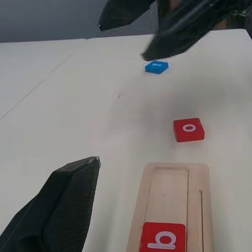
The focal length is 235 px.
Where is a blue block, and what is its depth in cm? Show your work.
Position in the image: (157, 66)
Edge pixels: (146, 65), (167, 68)
Size in the image = √((167 - 146)² + (68 - 65)²) = 21 px
Physical size ≈ 3.9 cm
Depth = focal length · physical size / size in the image = 235 · 3.9 / 21 = 43.6 cm
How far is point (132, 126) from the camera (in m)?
0.284
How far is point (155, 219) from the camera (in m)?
0.181
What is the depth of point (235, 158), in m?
0.228
